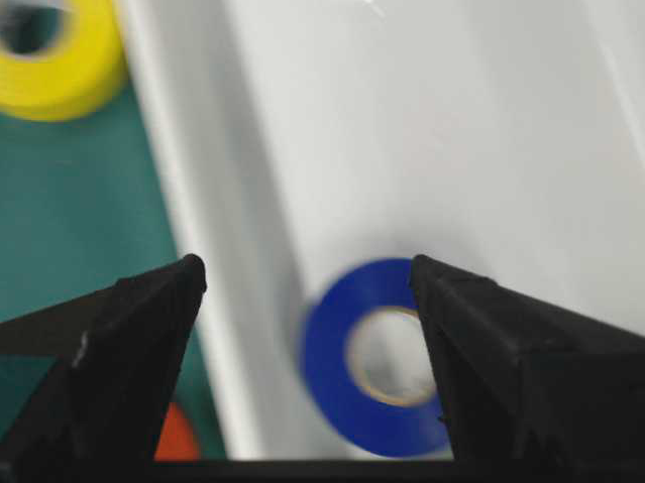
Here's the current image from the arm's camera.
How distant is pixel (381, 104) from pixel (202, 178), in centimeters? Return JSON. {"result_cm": 8.8}
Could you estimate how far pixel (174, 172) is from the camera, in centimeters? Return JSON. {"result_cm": 23.3}
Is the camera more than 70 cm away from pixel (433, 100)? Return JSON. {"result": false}
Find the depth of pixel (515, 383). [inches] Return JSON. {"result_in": 3.7}
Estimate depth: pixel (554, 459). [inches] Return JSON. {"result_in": 3.3}
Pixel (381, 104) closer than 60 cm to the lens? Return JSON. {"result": true}
